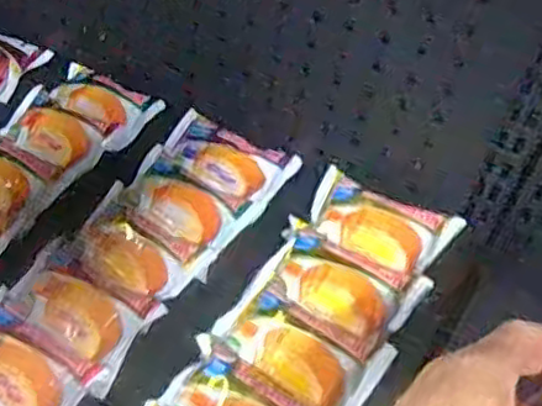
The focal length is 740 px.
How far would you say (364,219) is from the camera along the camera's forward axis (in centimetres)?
59.7

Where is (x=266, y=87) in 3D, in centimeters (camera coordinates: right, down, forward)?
(-0.7, -9.8, 63.2)

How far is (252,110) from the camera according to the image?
0.647 m

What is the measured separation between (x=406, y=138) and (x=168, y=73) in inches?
8.45

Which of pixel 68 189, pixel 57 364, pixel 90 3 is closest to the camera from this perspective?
pixel 57 364

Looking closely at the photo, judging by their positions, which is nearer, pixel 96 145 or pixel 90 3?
pixel 96 145

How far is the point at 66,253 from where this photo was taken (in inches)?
21.06

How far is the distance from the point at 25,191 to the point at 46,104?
0.336 feet

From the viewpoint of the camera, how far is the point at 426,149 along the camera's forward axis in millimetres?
590

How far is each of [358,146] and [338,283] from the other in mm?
122

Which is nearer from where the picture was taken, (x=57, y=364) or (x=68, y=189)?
(x=57, y=364)

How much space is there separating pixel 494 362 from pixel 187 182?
274 mm

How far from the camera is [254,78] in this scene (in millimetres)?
634

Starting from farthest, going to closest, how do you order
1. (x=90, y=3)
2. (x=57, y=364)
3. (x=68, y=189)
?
1. (x=90, y=3)
2. (x=68, y=189)
3. (x=57, y=364)

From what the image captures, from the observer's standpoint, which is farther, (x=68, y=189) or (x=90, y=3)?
(x=90, y=3)

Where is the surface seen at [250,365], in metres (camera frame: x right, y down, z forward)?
(-0.018, 0.104, 0.503)

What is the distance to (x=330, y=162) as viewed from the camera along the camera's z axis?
0.638m

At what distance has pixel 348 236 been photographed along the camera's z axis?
582 mm

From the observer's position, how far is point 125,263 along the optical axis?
0.539 meters

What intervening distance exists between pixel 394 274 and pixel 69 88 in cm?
32.7

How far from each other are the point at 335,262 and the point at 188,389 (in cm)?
14.3

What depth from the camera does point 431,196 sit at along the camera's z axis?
60.5 centimetres

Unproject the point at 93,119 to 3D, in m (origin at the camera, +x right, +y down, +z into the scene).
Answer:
(-0.154, -0.073, 0.627)
